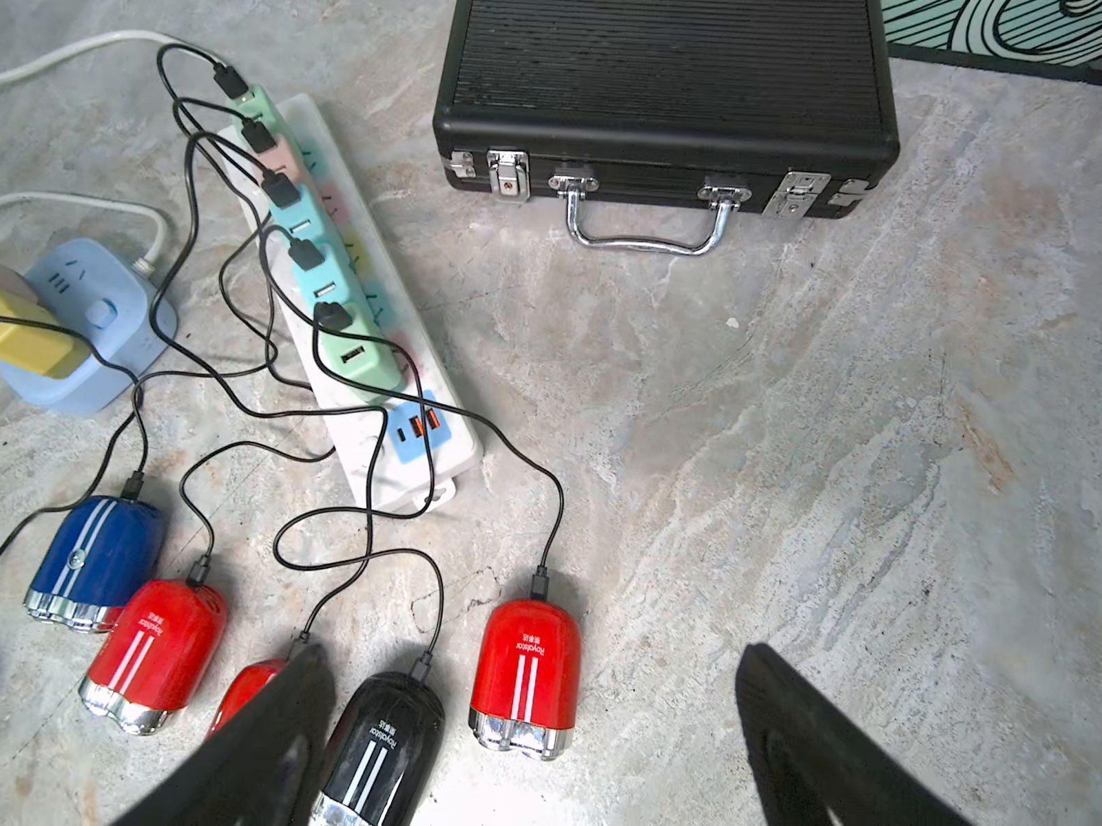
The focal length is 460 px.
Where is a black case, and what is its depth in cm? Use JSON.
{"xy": [662, 71], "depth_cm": 31.5}
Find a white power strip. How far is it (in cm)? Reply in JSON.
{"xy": [456, 458], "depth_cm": 28.4}
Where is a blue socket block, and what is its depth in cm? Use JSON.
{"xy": [69, 286], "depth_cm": 32.0}
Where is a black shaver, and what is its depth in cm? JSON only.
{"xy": [383, 744], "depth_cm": 24.2}
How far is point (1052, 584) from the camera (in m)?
0.28
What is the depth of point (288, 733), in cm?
8.0
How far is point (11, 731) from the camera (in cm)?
27.6
